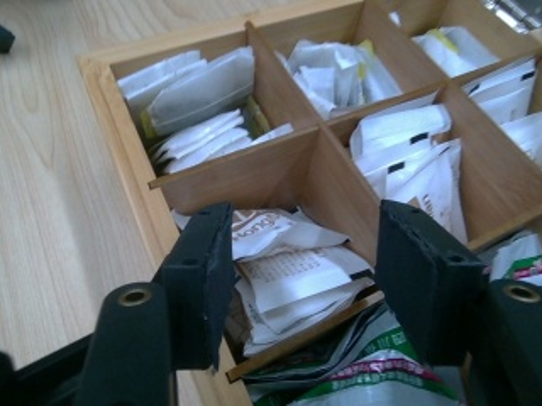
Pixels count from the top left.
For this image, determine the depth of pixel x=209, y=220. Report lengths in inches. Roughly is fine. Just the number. 4
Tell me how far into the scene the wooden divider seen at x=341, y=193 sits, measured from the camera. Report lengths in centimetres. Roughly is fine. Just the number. 15
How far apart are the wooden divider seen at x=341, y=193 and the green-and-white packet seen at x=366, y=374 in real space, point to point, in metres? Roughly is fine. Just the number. 0.07
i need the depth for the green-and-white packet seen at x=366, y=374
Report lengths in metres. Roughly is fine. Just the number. 0.11
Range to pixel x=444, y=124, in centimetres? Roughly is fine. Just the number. 17
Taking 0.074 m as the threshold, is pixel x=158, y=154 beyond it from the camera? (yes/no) yes
